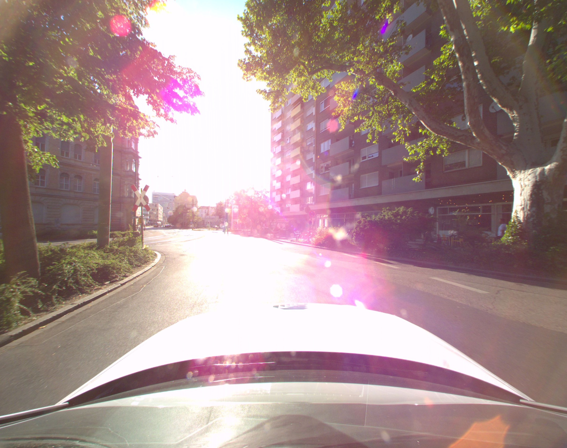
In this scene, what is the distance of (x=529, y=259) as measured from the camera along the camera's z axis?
21.5 ft

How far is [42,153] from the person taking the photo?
16.2 ft

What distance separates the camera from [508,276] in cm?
655

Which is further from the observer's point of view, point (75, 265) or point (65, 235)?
point (65, 235)

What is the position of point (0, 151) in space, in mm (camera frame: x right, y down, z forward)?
(-5104, -1258, 3772)

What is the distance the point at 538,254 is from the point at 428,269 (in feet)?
9.67

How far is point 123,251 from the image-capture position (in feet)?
27.2

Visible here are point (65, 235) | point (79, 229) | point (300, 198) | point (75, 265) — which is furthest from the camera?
point (300, 198)

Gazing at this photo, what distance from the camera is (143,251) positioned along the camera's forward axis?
8.58m

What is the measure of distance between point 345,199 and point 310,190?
16162mm

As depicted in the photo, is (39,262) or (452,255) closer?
(39,262)

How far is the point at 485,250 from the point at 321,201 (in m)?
20.8

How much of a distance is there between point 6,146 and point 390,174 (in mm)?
22342

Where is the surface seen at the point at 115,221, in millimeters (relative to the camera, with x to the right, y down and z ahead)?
(-26762, -139, 33042)

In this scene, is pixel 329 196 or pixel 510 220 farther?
pixel 329 196

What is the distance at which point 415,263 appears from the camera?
898 centimetres

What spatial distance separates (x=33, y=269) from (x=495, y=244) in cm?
1228

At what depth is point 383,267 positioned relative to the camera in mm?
7631

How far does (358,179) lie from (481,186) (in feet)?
36.0

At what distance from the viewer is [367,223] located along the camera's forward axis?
39.5ft

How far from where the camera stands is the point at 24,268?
3.90m

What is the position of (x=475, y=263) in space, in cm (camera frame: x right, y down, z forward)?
(674, 146, 761)

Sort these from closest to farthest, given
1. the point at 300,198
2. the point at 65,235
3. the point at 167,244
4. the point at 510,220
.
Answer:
the point at 510,220 → the point at 167,244 → the point at 65,235 → the point at 300,198
